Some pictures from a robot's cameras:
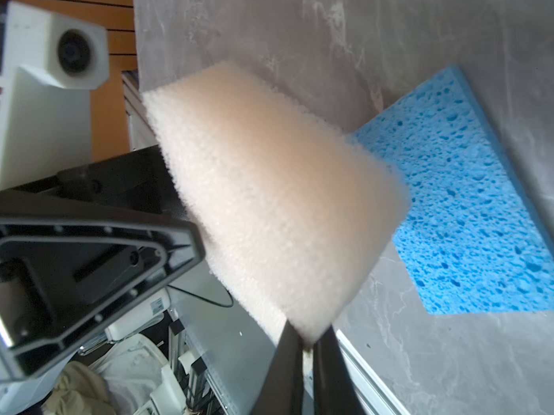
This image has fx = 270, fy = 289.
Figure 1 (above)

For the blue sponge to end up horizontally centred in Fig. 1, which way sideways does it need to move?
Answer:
left
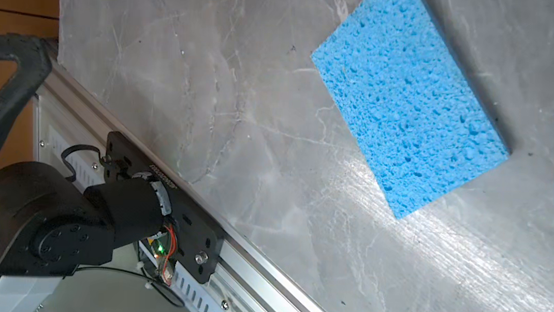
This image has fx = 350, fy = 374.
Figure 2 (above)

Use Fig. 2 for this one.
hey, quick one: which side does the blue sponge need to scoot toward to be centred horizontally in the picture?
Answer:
left
